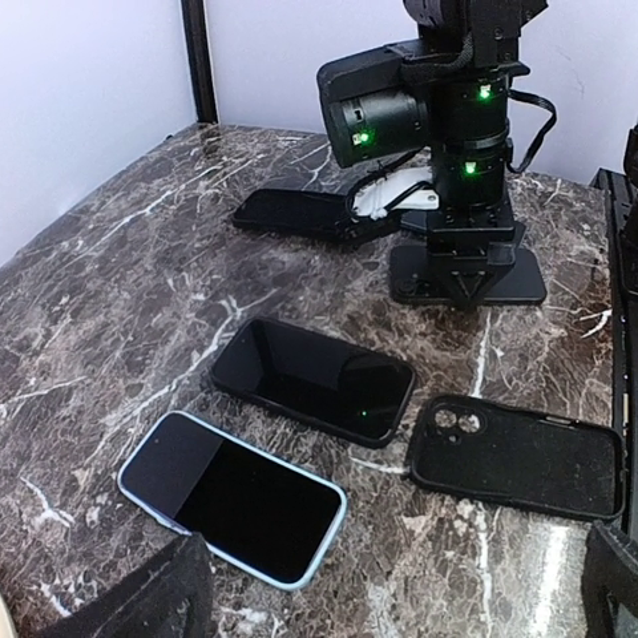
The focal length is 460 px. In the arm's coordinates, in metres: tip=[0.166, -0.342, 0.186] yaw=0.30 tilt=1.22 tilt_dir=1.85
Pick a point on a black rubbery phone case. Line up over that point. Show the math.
Black rubbery phone case: at (536, 461)
Spot straight below the gripper: below the image
Gap right in the image: about 0.105 m
Gap up in the image: about 0.114 m
Image right, in the arm's axes = (cos(yaw), sin(yaw)) = (cos(0.30), sin(0.30)) = (0.955, 0.296)
Image up, in the arm's axes = (-sin(yaw), cos(yaw)) = (-0.296, 0.955)
Move = gap right * image right + gap up * image up = 0.105 * (0.955, 0.296) + 0.114 * (-0.296, 0.955) = (0.067, 0.140) m
New position = tip + move = (0.166, -0.342) + (0.067, 0.140) = (0.233, -0.202) m
Length of the move = sqrt(0.067^2 + 0.140^2) = 0.155 m
Lined up before the move (within 0.02 m)? 0.155 >= 0.02, so no
